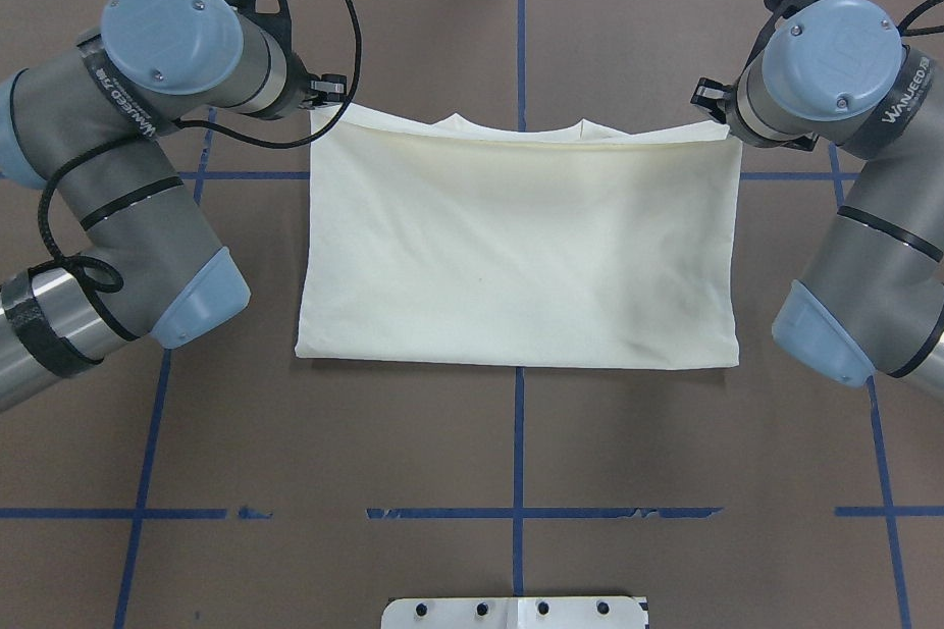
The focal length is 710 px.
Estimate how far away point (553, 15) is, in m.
0.99
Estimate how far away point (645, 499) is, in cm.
76.3
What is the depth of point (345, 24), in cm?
98.1
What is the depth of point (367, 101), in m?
0.94
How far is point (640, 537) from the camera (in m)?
0.75
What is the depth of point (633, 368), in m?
0.81
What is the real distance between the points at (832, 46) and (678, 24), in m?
0.57
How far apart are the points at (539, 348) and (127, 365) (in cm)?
46.7
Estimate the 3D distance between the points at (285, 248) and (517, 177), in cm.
29.2
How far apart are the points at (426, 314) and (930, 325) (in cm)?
51.6
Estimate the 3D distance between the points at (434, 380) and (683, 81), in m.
0.51
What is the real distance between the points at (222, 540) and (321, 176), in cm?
40.3
